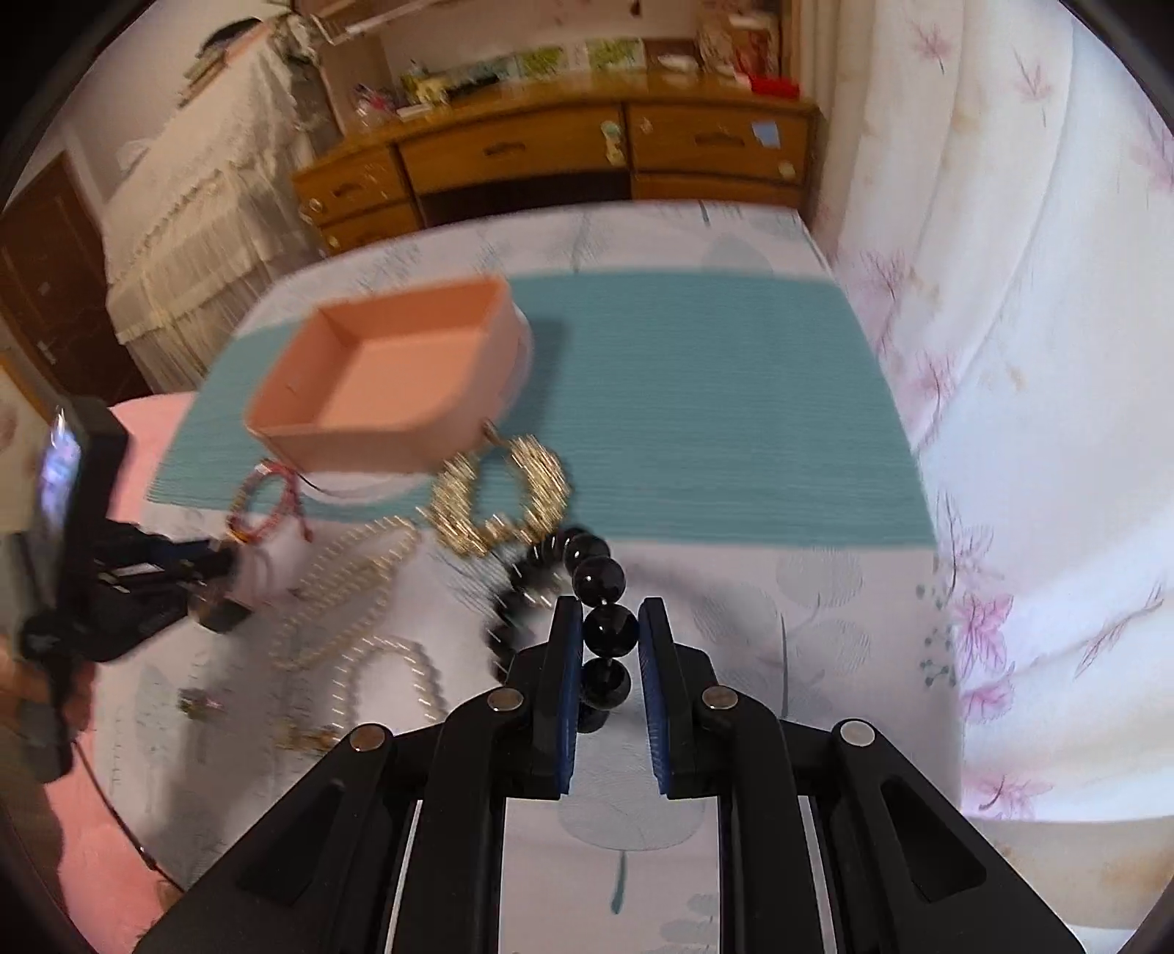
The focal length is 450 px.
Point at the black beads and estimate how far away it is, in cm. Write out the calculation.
Pixel: (588, 580)
Opposite edges: (572, 586), (624, 575)
Apparent size = √((624 − 572)² + (586 − 575)²) = 53 px
Physical size ≈ 1.4 cm
Distance = focal length × physical size ÷ apparent size = 450 × 1.4 ÷ 53 = 11.9 cm
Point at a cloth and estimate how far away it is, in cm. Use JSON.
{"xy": [806, 623], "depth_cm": 18.2}
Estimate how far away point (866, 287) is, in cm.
51.0
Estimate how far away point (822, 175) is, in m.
0.559
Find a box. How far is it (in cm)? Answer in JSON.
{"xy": [398, 380], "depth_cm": 28.5}
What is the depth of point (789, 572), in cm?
19.5
